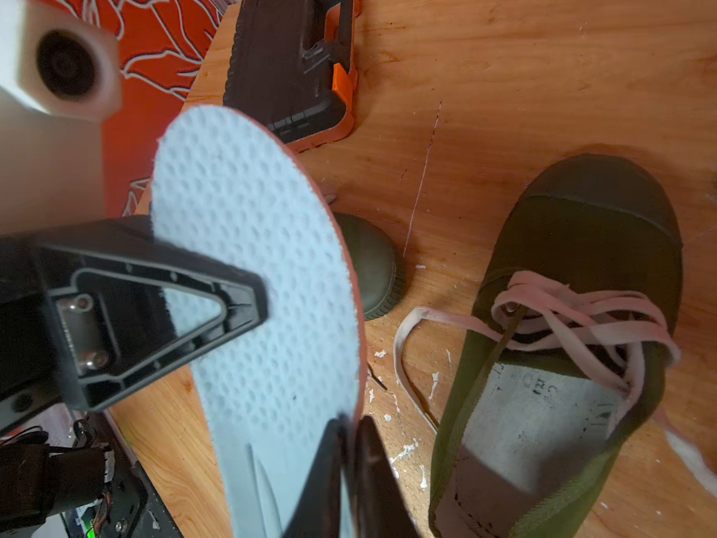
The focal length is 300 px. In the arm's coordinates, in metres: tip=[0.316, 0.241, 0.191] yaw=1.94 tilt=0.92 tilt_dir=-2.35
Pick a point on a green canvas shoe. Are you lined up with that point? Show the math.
Green canvas shoe: at (571, 350)
Where the gripper would land if lowered straight down: (353, 434)
Error right in the image ≈ 0.070 m
Error up in the image ≈ 0.029 m
Image right, in the arm's axes = (cos(yaw), sin(yaw)) = (cos(1.94), sin(1.94)) = (-0.361, 0.933)
Image up, in the arm's axes = (-sin(yaw), cos(yaw)) = (-0.933, -0.361)
Move = error right × image right + error up × image up = 0.070 × (-0.361, 0.933) + 0.029 × (-0.933, -0.361) = (-0.052, 0.055) m
Target = tip + move = (0.316, 0.241) + (-0.052, 0.055) = (0.264, 0.296) m
Length of the move = √((-0.052)² + 0.055²) = 0.076 m
Lined up (within 0.02 m)? 0.076 ≥ 0.02, so no
